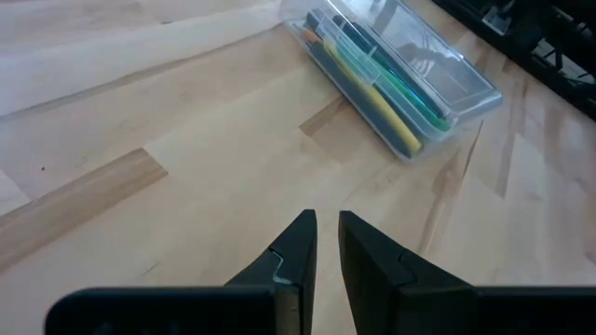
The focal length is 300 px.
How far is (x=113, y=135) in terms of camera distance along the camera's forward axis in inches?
6.20

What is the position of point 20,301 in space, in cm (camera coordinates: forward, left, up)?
(10.8, 10.1, -4.7)

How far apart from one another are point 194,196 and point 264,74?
0.392 feet

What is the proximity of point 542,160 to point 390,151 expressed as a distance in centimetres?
21.2

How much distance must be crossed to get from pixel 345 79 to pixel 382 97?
3.6 centimetres

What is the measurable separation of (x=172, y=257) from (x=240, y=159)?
6.7cm

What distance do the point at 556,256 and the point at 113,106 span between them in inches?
13.11

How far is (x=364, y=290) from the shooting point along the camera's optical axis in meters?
0.077

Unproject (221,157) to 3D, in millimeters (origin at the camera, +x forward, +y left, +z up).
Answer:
(175, 46, 8)

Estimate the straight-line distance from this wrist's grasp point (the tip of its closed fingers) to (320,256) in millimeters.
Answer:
59

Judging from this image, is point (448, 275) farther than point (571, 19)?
No

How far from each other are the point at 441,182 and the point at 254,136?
151mm

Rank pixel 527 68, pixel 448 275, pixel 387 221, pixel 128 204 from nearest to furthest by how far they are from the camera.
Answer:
pixel 448 275 → pixel 128 204 → pixel 387 221 → pixel 527 68

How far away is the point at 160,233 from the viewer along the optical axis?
139 mm

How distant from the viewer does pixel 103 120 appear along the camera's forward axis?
160mm

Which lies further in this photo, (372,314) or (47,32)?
(47,32)

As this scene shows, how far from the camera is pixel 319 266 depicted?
15.8 centimetres

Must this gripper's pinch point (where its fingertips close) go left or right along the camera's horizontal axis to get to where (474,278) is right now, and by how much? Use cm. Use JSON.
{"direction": "right", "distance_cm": 10.2}

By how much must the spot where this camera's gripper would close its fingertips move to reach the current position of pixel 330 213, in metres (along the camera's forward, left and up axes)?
(0.071, -0.008, -0.007)

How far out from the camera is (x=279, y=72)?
0.241 metres

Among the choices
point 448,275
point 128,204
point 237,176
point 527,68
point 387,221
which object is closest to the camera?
point 448,275

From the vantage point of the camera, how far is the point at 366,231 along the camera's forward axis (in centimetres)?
8.7

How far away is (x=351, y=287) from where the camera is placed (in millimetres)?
88

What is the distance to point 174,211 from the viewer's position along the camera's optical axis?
0.147 meters

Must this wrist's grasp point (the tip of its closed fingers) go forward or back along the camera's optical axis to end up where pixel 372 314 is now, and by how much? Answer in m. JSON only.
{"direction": "back", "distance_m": 0.037}

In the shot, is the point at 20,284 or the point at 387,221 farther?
the point at 387,221

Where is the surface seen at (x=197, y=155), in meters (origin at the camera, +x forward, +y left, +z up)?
(0.170, 0.058, 0.008)
